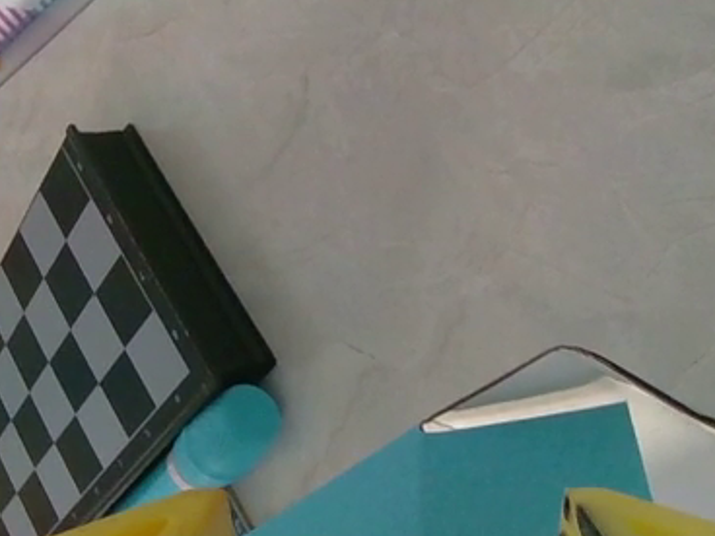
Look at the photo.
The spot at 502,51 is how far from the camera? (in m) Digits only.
0.311

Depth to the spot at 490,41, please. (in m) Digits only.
0.313

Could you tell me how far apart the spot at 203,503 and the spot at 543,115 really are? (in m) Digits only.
0.252

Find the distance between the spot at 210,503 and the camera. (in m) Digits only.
0.086

